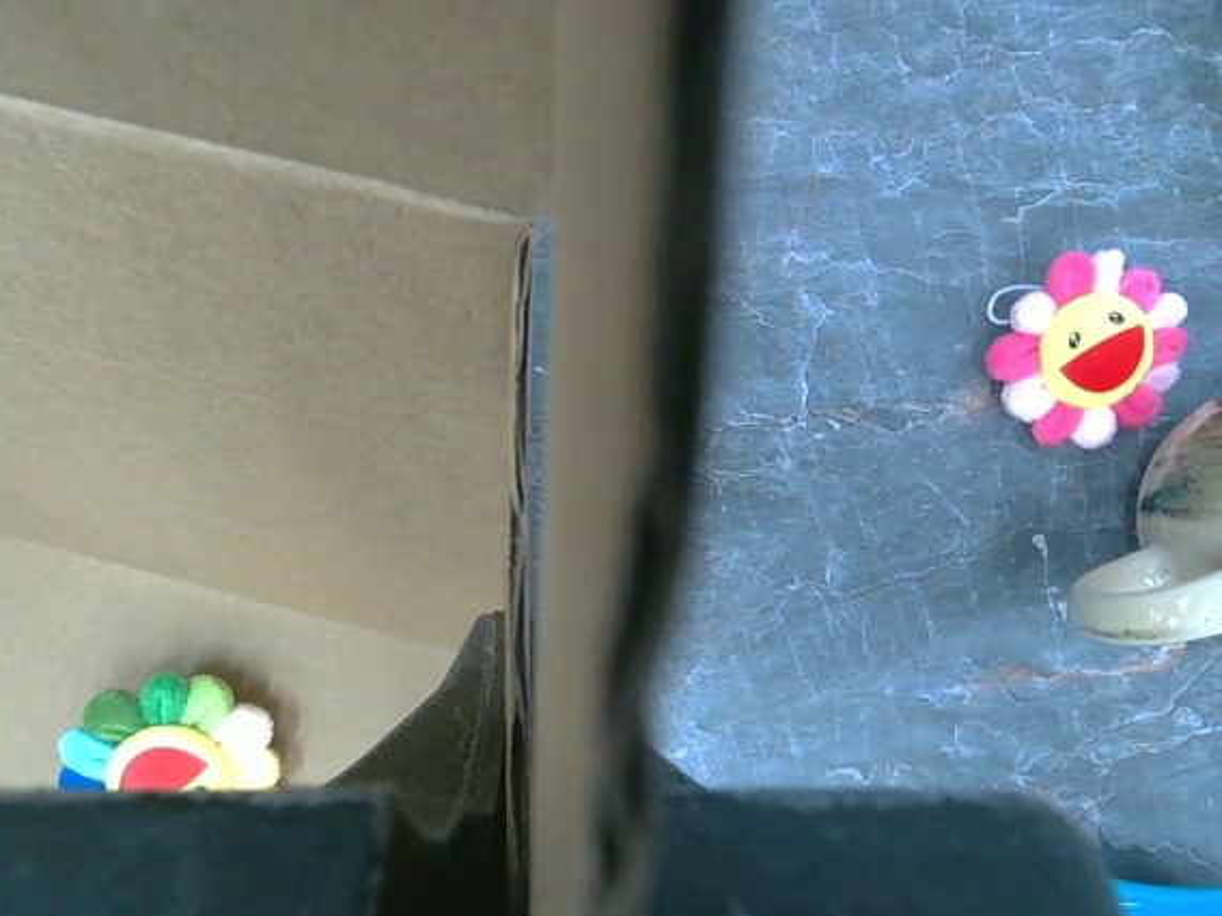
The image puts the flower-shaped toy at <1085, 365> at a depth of 288 mm.
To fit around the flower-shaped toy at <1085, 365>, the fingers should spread 65 mm.
